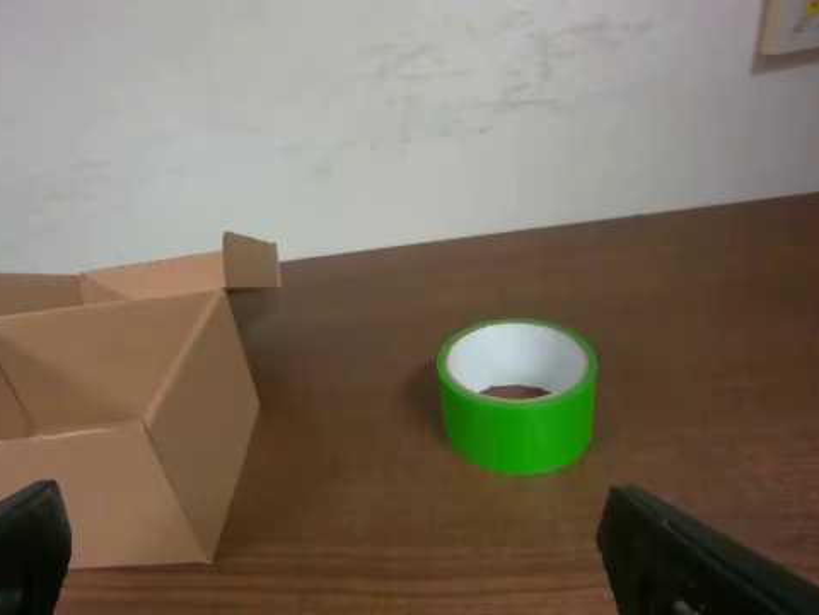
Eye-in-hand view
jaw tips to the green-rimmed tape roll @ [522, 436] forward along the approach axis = 17.1 centimetres.
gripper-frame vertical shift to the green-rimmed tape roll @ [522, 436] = Down 11.7 centimetres.
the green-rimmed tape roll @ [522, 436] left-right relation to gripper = Right.
